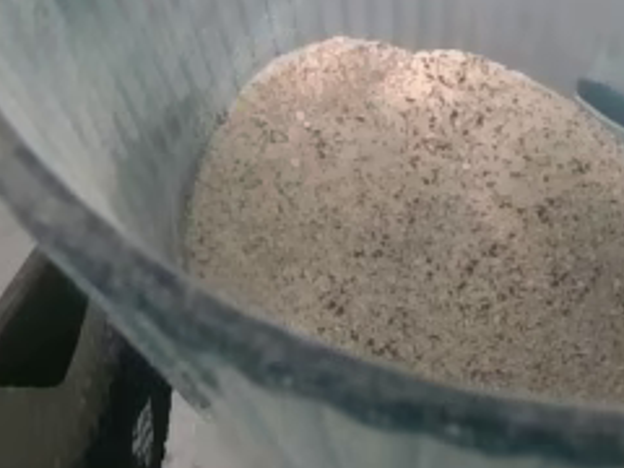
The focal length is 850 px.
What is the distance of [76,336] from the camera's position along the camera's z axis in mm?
88

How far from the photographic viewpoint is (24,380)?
0.275 feet

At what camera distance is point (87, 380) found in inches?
3.28

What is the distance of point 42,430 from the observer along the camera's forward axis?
0.079 metres
